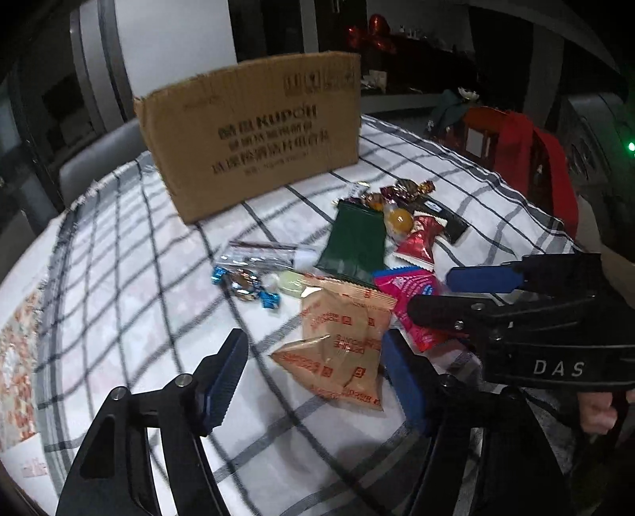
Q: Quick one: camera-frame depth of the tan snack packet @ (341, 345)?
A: 12.0cm
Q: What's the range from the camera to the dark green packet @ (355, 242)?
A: 19.0cm
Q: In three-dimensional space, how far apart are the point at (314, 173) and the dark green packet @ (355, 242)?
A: 13.3cm
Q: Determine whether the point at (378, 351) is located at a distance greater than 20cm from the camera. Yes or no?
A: No
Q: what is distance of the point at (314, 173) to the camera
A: 27.8cm
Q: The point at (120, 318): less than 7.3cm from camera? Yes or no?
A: No
